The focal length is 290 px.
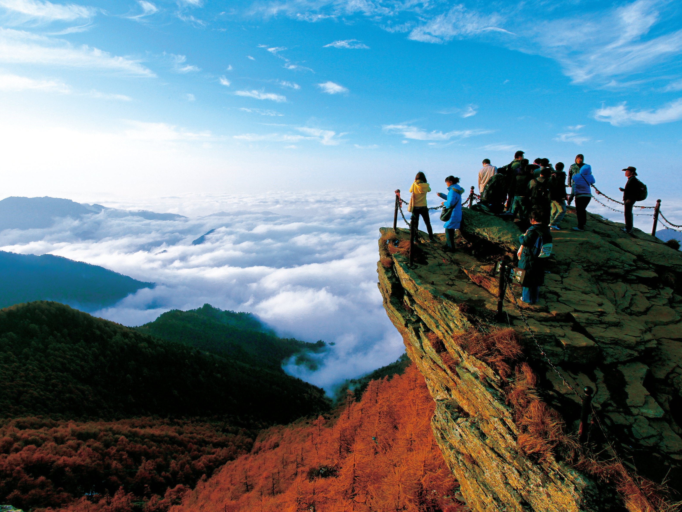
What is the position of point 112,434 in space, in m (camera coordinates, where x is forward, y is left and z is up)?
(30.28, 25.14, -19.60)

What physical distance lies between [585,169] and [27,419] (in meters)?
52.9

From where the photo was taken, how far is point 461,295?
32.8ft

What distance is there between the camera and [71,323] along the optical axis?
47.9m

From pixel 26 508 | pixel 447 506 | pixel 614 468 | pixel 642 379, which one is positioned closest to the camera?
pixel 614 468

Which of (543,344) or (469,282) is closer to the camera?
(543,344)

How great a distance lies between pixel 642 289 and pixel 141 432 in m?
44.9

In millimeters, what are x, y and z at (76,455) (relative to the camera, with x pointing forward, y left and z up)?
(25401, 24467, -18473)

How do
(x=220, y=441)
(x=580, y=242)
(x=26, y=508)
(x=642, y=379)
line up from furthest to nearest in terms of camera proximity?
1. (x=220, y=441)
2. (x=26, y=508)
3. (x=580, y=242)
4. (x=642, y=379)

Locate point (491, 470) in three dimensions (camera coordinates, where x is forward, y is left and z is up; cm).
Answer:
(693, -356, -509)

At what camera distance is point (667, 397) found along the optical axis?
22.4 feet

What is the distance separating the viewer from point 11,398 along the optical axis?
3285 cm

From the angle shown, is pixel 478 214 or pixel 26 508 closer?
pixel 478 214

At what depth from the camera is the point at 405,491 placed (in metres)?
9.86

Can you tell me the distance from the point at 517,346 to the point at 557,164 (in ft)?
31.4

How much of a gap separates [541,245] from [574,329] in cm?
245

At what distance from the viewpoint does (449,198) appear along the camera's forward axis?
1173 cm

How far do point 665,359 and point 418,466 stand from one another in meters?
8.03

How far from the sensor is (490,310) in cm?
901

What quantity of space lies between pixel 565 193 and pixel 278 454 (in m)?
31.1

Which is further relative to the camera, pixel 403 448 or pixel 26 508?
pixel 26 508

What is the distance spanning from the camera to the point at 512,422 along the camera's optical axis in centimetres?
667

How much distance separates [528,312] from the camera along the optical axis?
28.7 feet
